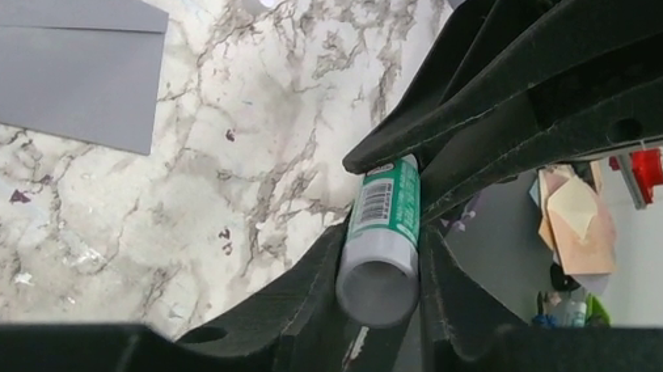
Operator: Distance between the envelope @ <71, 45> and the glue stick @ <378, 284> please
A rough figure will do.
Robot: approx. 31 centimeters
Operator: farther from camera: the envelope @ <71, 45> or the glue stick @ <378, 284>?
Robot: the envelope
